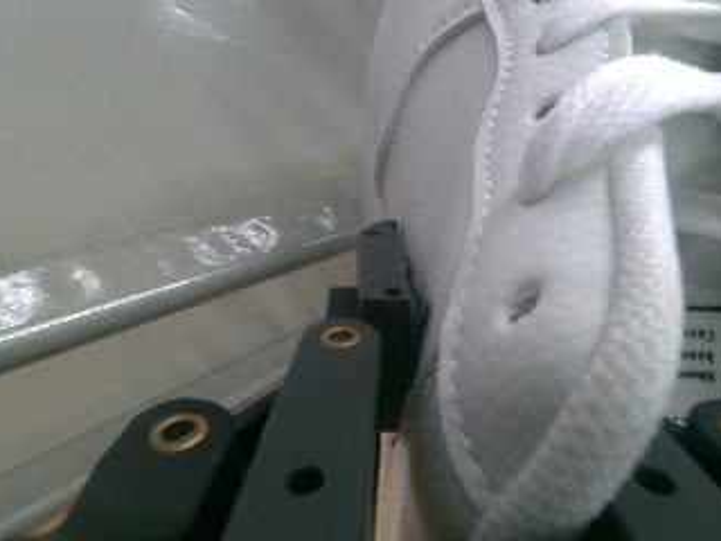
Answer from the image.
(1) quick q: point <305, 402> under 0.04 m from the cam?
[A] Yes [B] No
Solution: B
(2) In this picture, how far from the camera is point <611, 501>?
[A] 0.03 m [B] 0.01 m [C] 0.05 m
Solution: C
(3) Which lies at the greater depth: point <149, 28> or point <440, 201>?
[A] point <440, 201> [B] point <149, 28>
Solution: B
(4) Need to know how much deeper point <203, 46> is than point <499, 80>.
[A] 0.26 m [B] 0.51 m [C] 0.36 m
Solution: C
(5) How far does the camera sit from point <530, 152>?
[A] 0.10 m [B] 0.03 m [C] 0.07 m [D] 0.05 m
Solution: C
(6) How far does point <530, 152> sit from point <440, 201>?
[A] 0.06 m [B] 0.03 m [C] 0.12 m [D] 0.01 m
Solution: B
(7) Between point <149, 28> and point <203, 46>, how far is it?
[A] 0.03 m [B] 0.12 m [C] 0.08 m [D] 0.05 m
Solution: D
